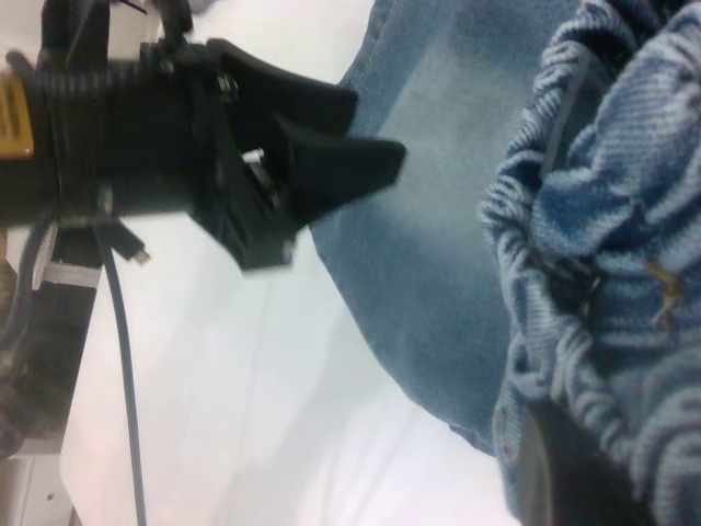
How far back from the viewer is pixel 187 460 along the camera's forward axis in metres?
0.631

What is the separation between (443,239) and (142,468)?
48.7 cm

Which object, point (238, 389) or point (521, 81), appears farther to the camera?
point (238, 389)

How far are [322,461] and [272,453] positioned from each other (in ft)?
0.216

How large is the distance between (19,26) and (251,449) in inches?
24.46

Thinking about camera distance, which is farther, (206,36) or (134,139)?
(206,36)

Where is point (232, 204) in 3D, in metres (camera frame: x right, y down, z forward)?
(-0.047, -0.027, 0.278)

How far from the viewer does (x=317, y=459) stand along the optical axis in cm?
47.6

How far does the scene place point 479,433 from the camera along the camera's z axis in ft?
1.096

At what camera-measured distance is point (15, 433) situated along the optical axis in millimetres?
2539

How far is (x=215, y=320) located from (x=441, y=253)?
0.321 metres

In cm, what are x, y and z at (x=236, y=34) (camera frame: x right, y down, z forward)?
(-11.2, -24.1, 68.8)

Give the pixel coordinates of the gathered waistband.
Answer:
[593, 242]

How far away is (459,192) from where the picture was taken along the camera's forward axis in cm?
36.5

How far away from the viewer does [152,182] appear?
28.1 cm

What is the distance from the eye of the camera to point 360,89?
18.29 inches

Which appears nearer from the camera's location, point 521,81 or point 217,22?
point 521,81

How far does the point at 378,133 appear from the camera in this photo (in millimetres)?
432
